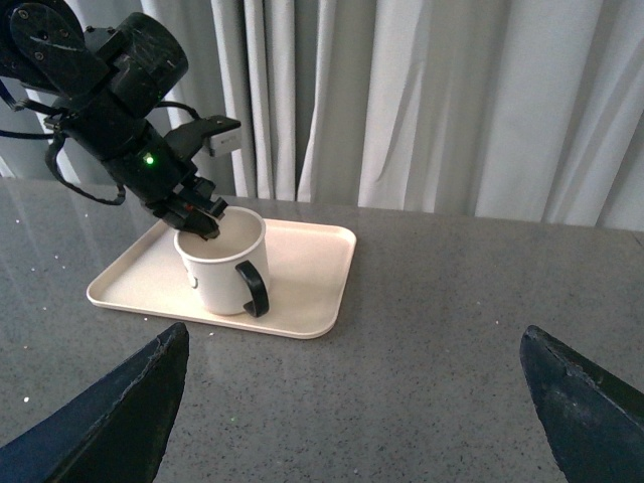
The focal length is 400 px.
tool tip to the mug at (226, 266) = 309 mm
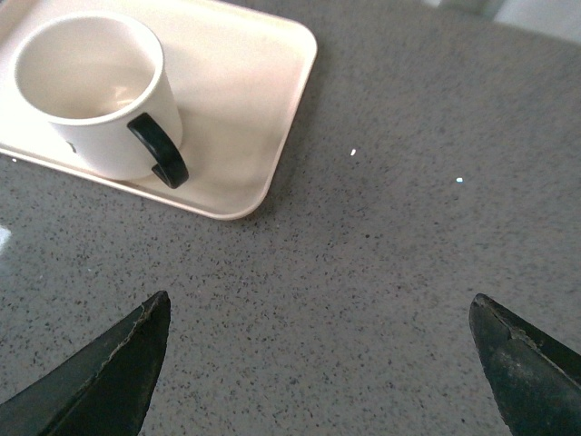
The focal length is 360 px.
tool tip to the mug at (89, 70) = 265 mm
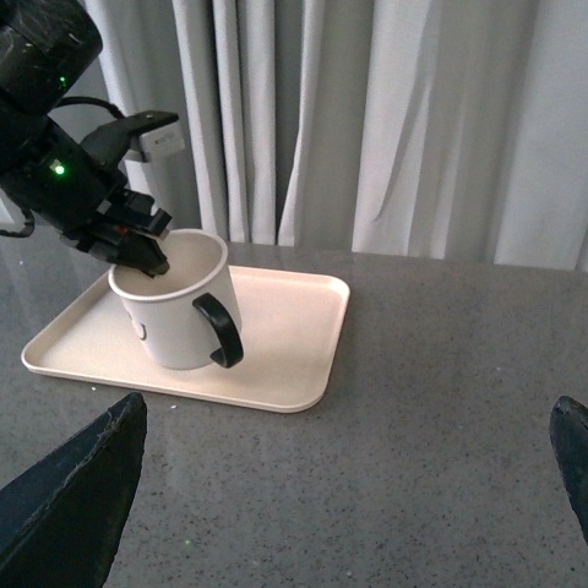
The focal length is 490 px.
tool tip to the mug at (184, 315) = 303 mm
